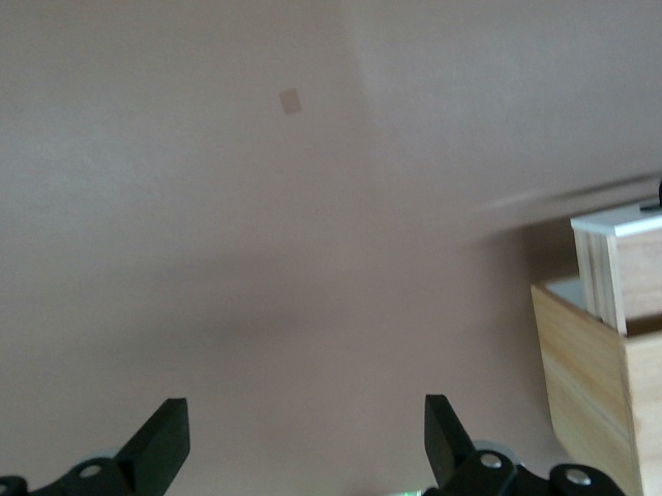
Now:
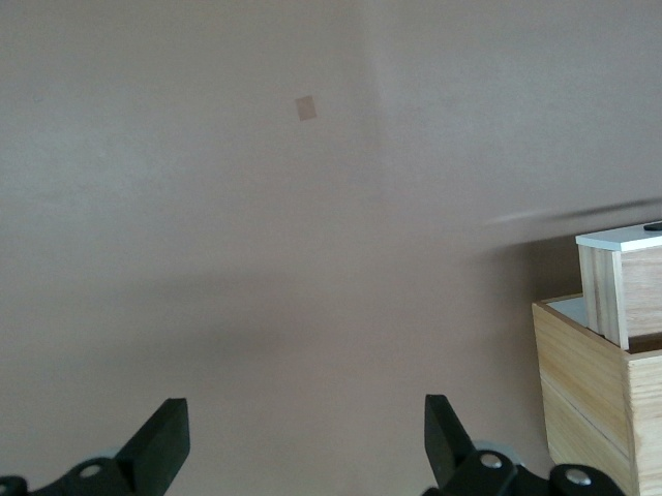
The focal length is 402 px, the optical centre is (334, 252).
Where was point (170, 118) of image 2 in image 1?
[153, 121]
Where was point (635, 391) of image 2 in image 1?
[633, 375]
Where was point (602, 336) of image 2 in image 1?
[600, 320]
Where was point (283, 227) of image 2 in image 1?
[276, 225]
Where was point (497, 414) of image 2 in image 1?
[500, 397]
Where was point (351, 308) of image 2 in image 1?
[349, 301]
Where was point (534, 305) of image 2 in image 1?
[533, 288]
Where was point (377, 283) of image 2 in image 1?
[373, 275]
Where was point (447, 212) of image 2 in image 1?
[440, 199]
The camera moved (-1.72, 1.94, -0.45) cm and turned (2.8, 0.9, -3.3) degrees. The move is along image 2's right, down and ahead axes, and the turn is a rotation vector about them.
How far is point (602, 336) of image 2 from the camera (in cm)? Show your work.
In image 1: (600, 320)
Lens distortion: small
With the camera's turn undone = (600, 320) rotated by (-2.8, -0.9, 3.3) degrees = (589, 355)
Disparity in y = 355 - 336 = 19 px
Pixels from centre = 355 - 252 = 103 px
Depth = (focal length * move down - pixels from centre * move ahead) / disparity = (402 * 1.94 - 103 * (-0.45)) / 19 = (779.88 - (-46.35)) / 19 = 826.23 / 19 = 43.5 cm
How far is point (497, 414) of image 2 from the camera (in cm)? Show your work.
In image 1: (500, 397)
Lens distortion: small
With the camera's turn undone = (500, 397) rotated by (-2.8, -0.9, 3.3) degrees = (487, 428)
Disparity in y = 428 - 414 = 14 px
Pixels from centre = 428 - 252 = 176 px
Depth = (focal length * move down - pixels from centre * move ahead) / disparity = (402 * 1.94 - 176 * (-0.45)) / 14 = (779.88 - (-79.2)) / 14 = 859.08 / 14 = 61.4 cm
